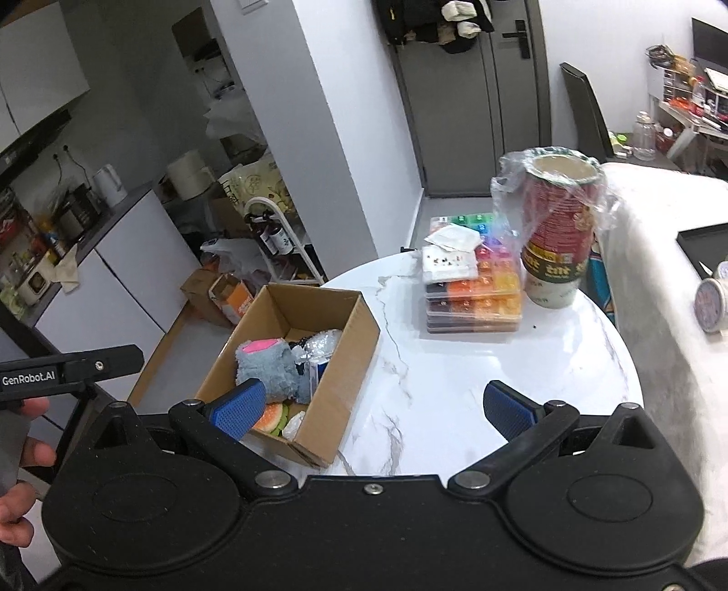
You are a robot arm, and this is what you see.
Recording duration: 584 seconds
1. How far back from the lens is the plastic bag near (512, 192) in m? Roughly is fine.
0.4 m from the camera.
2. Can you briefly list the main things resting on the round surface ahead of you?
Cardboard box, stacked colorful containers, large red can
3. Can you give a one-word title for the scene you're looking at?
Tabletop
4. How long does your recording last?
The recording lasts 584 seconds.
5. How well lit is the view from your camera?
The view is brightly lit overall, with the kitchen area on the left looking dimmer.
